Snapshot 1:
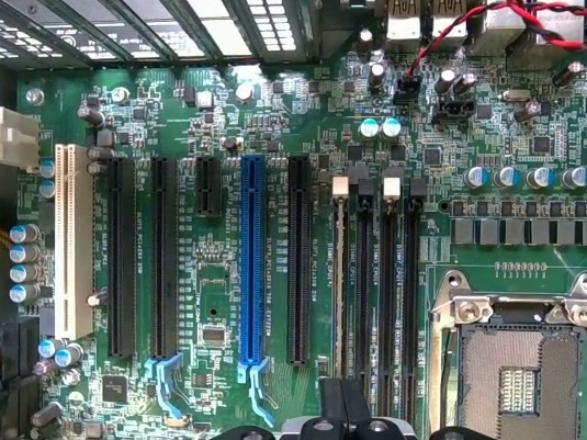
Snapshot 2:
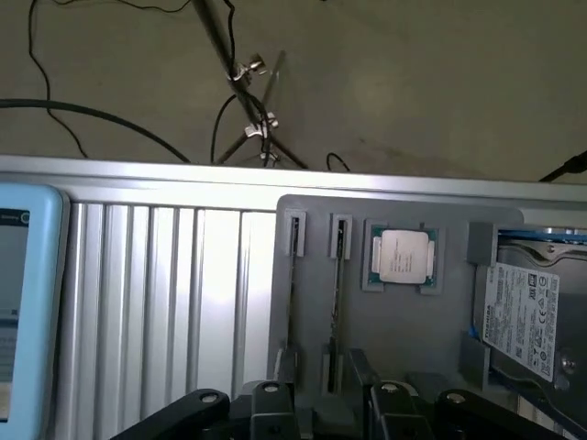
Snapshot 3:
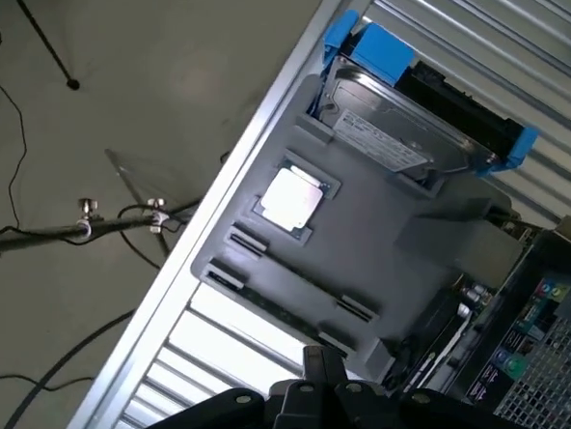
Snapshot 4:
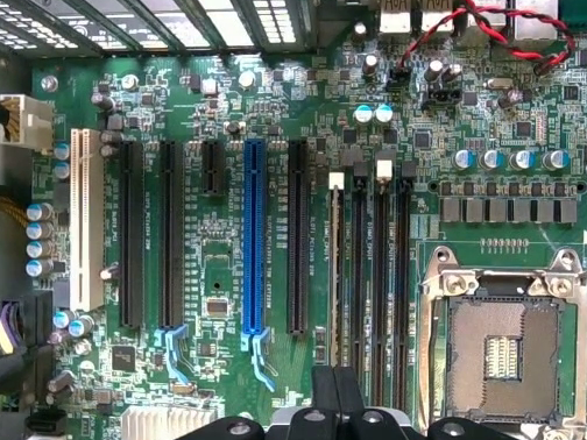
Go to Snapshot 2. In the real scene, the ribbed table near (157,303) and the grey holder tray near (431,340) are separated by 23.6 centimeters, point to point.
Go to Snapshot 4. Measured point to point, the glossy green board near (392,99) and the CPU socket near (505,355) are 13.1 centimeters apart.
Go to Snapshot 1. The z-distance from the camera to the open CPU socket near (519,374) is 18.0 centimeters.
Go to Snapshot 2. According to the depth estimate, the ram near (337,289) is 29.6 centimeters from the camera.
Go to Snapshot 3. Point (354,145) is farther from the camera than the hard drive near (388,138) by 6.3 centimeters.
